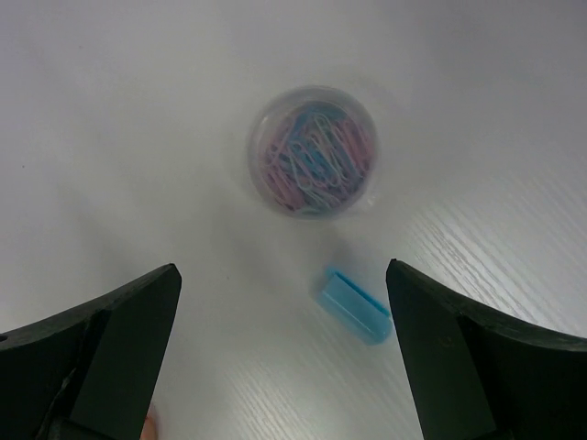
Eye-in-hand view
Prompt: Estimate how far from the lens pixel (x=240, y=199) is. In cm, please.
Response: That's 21.3 centimeters.

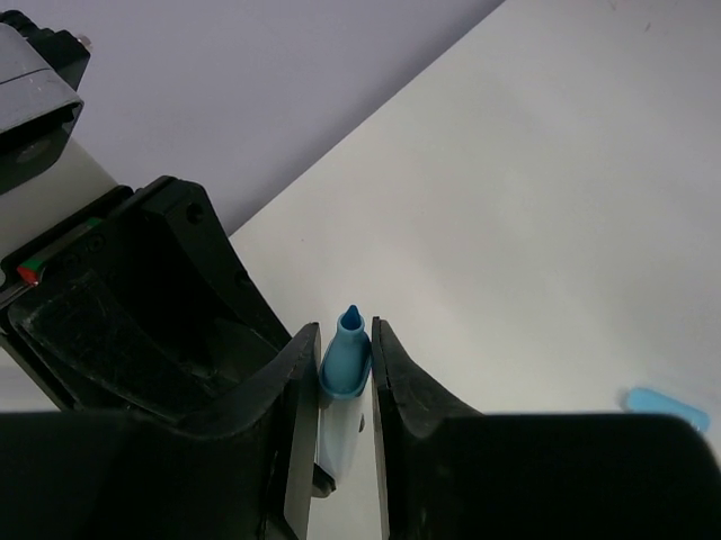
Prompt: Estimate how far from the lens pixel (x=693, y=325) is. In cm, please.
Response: That's 31.3 centimeters.

